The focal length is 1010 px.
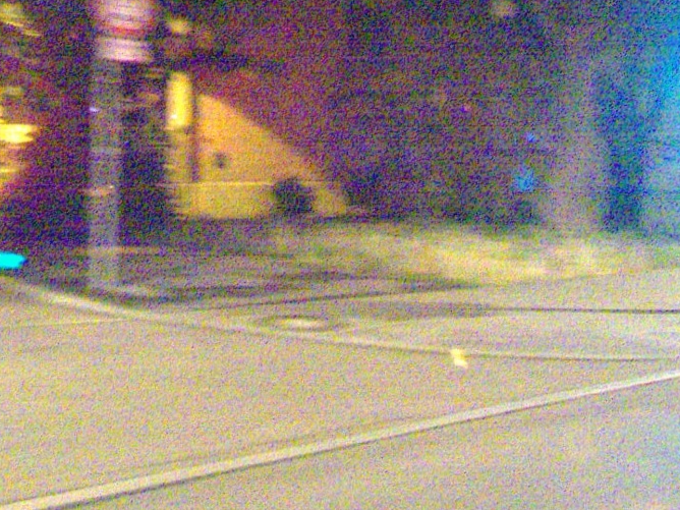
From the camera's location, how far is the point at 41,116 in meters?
19.6

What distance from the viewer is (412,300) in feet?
35.0

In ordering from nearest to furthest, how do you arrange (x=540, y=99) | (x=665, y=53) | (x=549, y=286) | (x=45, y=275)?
(x=45, y=275)
(x=549, y=286)
(x=665, y=53)
(x=540, y=99)

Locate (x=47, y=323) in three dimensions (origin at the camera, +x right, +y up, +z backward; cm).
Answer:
(-256, -58, -867)

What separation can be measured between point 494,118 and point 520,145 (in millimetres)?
1036

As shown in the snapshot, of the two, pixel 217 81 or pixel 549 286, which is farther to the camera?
pixel 217 81

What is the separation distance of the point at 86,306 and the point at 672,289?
282 inches

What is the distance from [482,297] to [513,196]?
15.0 m

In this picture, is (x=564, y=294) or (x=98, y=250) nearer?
(x=564, y=294)

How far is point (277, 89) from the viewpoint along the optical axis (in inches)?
1063

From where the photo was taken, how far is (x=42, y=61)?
20103mm

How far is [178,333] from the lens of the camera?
8.47 meters

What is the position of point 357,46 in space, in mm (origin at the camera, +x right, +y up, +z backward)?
(444, 5430, -27171)

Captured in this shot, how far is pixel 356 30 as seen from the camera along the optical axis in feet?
89.0

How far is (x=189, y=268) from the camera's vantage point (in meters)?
12.0

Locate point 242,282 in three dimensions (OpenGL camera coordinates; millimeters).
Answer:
(-1095, -285, -11197)

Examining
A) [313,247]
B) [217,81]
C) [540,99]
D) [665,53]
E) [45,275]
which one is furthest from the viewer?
[217,81]

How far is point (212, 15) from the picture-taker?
2655 cm

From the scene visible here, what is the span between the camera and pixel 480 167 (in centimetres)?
2651

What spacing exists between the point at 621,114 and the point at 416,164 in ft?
20.0

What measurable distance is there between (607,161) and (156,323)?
17080 millimetres

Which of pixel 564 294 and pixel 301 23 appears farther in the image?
pixel 301 23

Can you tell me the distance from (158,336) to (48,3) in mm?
13824
